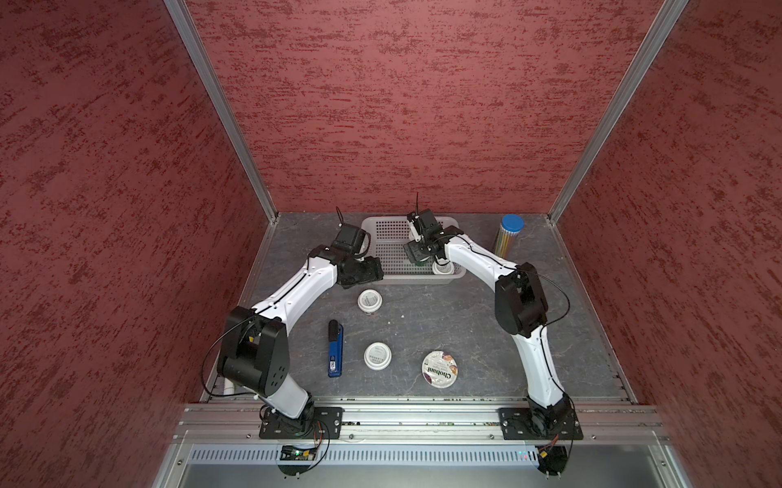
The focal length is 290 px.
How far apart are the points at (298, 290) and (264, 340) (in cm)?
10.7
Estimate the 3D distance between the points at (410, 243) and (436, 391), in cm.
42.5
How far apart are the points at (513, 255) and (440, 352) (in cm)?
49.8
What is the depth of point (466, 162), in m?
1.077
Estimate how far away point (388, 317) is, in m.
0.946
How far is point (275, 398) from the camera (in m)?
0.533
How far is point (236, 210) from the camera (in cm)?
101.0
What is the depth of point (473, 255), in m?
0.663
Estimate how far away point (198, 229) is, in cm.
81.5
